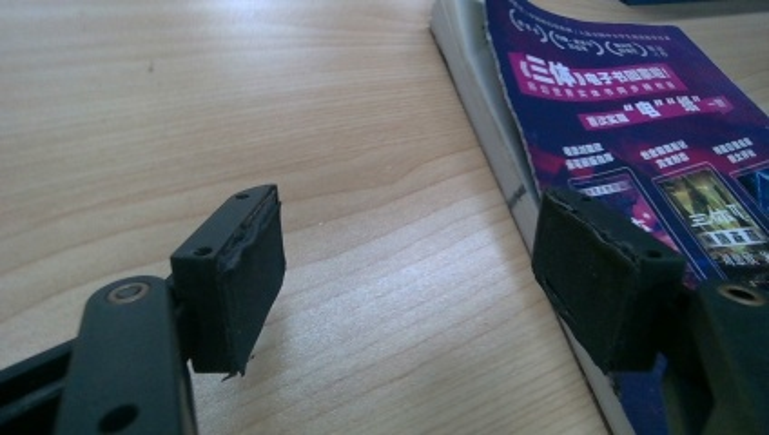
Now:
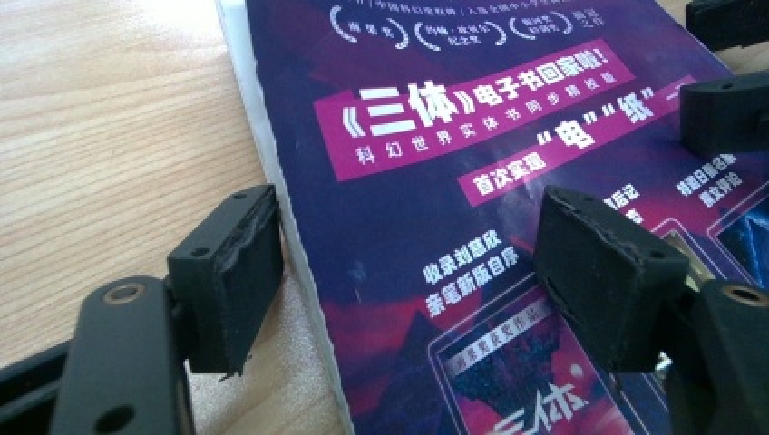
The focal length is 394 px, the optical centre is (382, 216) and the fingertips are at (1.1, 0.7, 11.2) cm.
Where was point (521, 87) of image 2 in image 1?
[613, 79]
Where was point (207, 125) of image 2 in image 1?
[419, 64]
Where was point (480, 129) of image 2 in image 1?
[589, 94]
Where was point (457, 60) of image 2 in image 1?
[574, 56]
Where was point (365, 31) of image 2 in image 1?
[525, 27]
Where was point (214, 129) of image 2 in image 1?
[424, 67]
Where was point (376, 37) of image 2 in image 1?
[530, 32]
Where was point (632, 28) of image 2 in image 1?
[685, 62]
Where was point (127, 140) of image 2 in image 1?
[375, 61]
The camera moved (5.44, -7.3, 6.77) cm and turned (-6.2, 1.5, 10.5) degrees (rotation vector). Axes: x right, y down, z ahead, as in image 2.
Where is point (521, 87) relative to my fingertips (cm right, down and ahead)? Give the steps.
Match in image 1: (613, 79)
Lens distortion: small
With the camera's turn undone = (613, 79) rotated by (6.2, -1.5, -10.5) degrees = (577, -9)
Disparity in y = -9 − 87 = -96 px
Pixels from centre = -9 − 216 = -225 px
Depth = (focal length × move down − pixels from centre × move ahead) ÷ disparity = (394 × (-7.3) − (-225) × 6.77) ÷ (-96) = (-2876.2 − (-1523.25)) ÷ (-96) = -1352.95 ÷ (-96) = 14.1 cm
Right of the camera = (x − centre x) × depth ÷ focal length = (521 − 382) × 14.1 ÷ 394 = 5.0 cm
Down from the camera = (y − centre y) × depth ÷ focal length = (87 − 216) × 14.1 ÷ 394 = -4.6 cm
From the fingertips = (right, down, depth) − fingertips = (5.0, -4.6, 14.1) − (1.1, 0.7, 11.2) = (3.9, -5.3, 2.9) cm
If I closed now, would that point be between the fingertips? no
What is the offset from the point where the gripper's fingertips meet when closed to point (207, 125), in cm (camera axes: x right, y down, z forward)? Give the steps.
Match in image 1: (419, 64)
Lens distortion: small
With the camera's turn undone = (419, 64) rotated by (6.2, -1.5, -10.5) degrees = (377, 10)
Disparity in x = 377 − 207 = 170 px
Pixels from centre = 377 − 382 = -5 px
Depth = (focal length × move right − pixels from centre × move ahead) ÷ disparity = (394 × 5.44 − (-5) × 6.77) ÷ 170 = (2143.36 − (-33.85)) ÷ 170 = 2177.21 ÷ 170 = 12.8 cm
Right of the camera = (x − centre x) × depth ÷ focal length = (207 − 382) × 12.8 ÷ 394 = -5.7 cm
Down from the camera = (y − centre y) × depth ÷ focal length = (125 − 216) × 12.8 ÷ 394 = -3.0 cm
From the fingertips = (right, down, depth) − fingertips = (-5.7, -3.0, 12.8) − (1.1, 0.7, 11.2) = (-6.8, -3.7, 1.6) cm
If I closed now, would that point be between the fingertips? no
